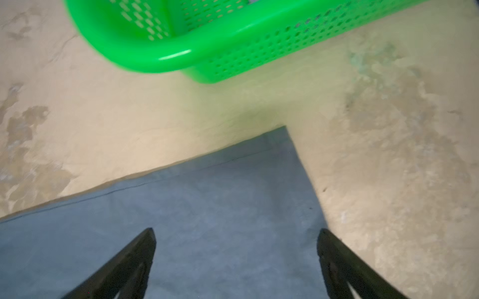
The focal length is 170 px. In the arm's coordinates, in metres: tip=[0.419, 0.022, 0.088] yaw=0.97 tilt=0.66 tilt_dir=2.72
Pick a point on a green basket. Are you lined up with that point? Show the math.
Green basket: at (213, 38)
Spot straight below the gripper: (245, 217)
Offset right in the image ~ -0.005 m
Offset up in the image ~ 0.095 m
Image right, in the arm's axes = (cos(yaw), sin(yaw)) = (cos(0.97), sin(0.97)) = (0.565, 0.825)
Image up, in the arm's axes = (-sin(yaw), cos(yaw)) = (-0.825, 0.565)
Move = offset right * image right + offset up * image up = -0.005 * (0.565, 0.825) + 0.095 * (-0.825, 0.565) = (-0.081, 0.050) m
Target = tip + move = (0.419, 0.022) + (-0.081, 0.050) = (0.338, 0.072) m
Distance to move = sqrt((-0.081)**2 + 0.050**2) = 0.095 m
Lined up (within 0.02 m)? 0.095 >= 0.02, so no
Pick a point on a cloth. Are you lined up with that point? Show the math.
Cloth: at (230, 209)
Spot straight below the gripper: (245, 217)
Offset right in the image ~ -0.014 m
Offset up in the image ~ 0.008 m
Image right, in the arm's axes = (cos(yaw), sin(yaw)) = (cos(0.97), sin(0.97)) = (0.565, 0.825)
Image up, in the arm's axes = (-sin(yaw), cos(yaw)) = (-0.825, 0.565)
Move = offset right * image right + offset up * image up = -0.014 * (0.565, 0.825) + 0.008 * (-0.825, 0.565) = (-0.015, -0.007) m
Target = tip + move = (0.419, 0.022) + (-0.015, -0.007) = (0.404, 0.015) m
Distance to move = sqrt((-0.015)**2 + (-0.007)**2) = 0.017 m
Lined up (within 0.02 m)? 0.017 < 0.02, so yes
